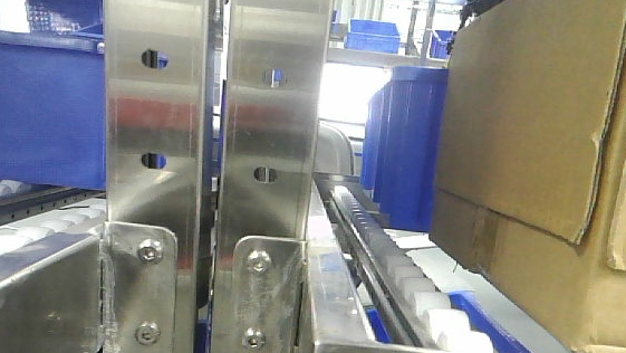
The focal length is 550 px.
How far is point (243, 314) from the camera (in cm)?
30.6
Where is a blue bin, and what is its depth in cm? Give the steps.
Position in the image: (19, 96)
Edge pixels: (14, 179), (27, 34)
Apparent size = √((27 − 14)² + (179 − 34)²) = 146 px
Actual size ≈ 16.7 cm
Distance from the camera = focal length × actual size / apparent size = 550 × 16.7 / 146 = 62.9 cm
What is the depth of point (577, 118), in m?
0.290
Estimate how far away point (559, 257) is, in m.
0.318
